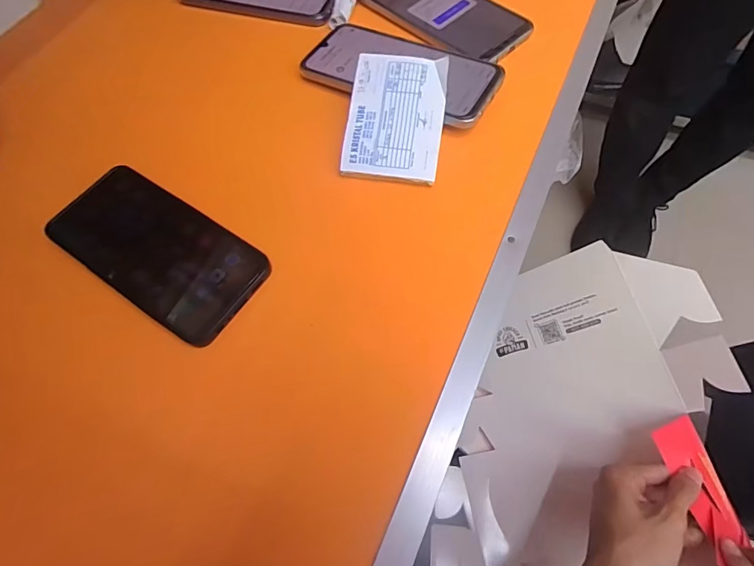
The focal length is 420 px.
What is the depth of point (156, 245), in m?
0.294
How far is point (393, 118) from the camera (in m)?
0.331
